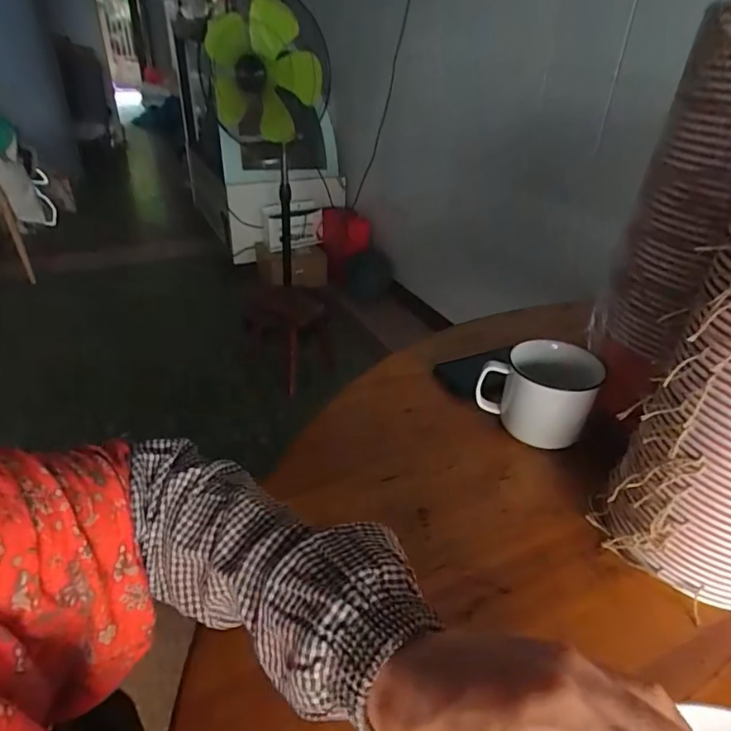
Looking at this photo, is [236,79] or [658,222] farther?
[236,79]

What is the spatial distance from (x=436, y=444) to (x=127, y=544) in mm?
369

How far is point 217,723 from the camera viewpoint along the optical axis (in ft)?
1.13

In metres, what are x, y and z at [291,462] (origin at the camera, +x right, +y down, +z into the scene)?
(-0.086, 0.113, 0.594)

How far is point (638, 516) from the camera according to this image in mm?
467

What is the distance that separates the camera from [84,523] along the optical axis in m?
0.28

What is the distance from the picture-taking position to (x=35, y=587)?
0.845 ft

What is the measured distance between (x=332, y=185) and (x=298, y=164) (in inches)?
7.71

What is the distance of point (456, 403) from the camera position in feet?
2.15

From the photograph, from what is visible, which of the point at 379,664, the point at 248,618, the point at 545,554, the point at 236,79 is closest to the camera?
the point at 379,664

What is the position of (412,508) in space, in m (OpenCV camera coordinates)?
(0.047, 0.145, 0.518)

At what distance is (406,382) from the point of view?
0.71 metres

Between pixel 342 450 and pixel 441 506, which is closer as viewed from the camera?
pixel 441 506

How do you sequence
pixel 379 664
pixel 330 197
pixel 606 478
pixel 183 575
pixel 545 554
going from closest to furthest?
pixel 379 664 < pixel 183 575 < pixel 545 554 < pixel 606 478 < pixel 330 197

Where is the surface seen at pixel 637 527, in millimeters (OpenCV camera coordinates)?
(250, 149, 471)

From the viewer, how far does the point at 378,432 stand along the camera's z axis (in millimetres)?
622

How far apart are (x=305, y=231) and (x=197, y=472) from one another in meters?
2.49

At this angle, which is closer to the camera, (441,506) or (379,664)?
(379,664)

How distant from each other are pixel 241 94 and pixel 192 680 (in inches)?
66.75

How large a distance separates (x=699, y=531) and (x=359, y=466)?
0.32 meters

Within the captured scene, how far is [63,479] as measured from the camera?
0.28 m

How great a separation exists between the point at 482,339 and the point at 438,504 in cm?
39.5

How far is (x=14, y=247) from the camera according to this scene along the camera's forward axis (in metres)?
2.35
